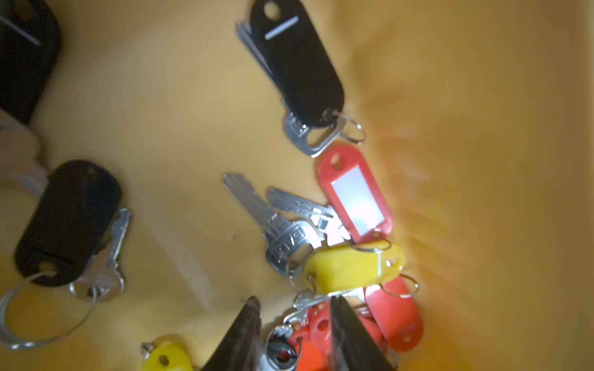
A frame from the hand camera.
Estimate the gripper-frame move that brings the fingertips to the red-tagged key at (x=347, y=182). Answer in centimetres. right 2.3 cm; up 4.9 cm; forward 1.9 cm
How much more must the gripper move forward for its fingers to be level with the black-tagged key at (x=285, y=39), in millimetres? roughly 29 mm
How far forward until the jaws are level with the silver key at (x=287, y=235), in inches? roughly 0.6 in
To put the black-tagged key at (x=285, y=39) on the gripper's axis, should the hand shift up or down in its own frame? up
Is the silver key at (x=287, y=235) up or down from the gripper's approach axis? up
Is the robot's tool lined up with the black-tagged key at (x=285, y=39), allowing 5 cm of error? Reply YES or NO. NO
